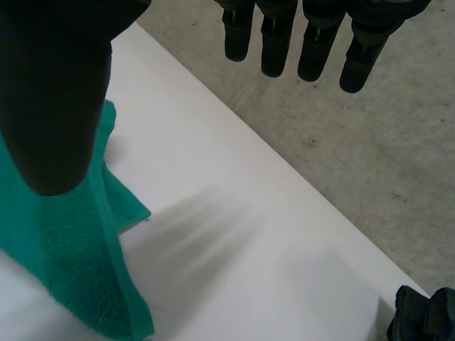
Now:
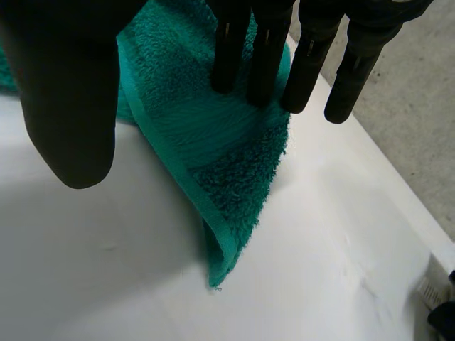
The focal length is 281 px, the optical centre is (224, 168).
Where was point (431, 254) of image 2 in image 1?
[379, 298]
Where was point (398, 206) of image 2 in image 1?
[348, 260]
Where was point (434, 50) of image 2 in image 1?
[350, 120]
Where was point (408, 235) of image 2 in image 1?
[358, 289]
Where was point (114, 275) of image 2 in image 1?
out of view
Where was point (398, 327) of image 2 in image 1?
out of view
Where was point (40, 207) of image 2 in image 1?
out of view
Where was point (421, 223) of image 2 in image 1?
[370, 266]
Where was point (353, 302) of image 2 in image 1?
out of view
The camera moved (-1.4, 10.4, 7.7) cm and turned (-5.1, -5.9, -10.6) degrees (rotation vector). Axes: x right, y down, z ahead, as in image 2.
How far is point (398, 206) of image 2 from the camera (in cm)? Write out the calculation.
In image 1: (348, 260)
Lens distortion: small
With the camera's turn undone = (348, 260) rotated by (5.1, 5.9, 10.6) degrees = (362, 261)
Parallax in y = 261 - 206 = 55 px
Pixels from centre = 261 - 168 = 93 px
Depth = (focal length * move down - pixels from centre * move ahead) / parallax = (281 * 10.4 - 93 * 7.7) / 55 = (2922.4 - 716.1) / 55 = 2206.3 / 55 = 40.1 cm
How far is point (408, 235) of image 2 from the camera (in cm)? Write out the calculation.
In image 1: (358, 289)
Lens distortion: small
With the camera's turn undone = (358, 289) rotated by (5.1, 5.9, 10.6) degrees = (366, 291)
Parallax in y = 291 - 235 = 56 px
Pixels from centre = 291 - 168 = 123 px
Depth = (focal length * move down - pixels from centre * move ahead) / parallax = (281 * 10.4 - 123 * 7.7) / 56 = (2922.4 - 947.1) / 56 = 1975.3 / 56 = 35.3 cm
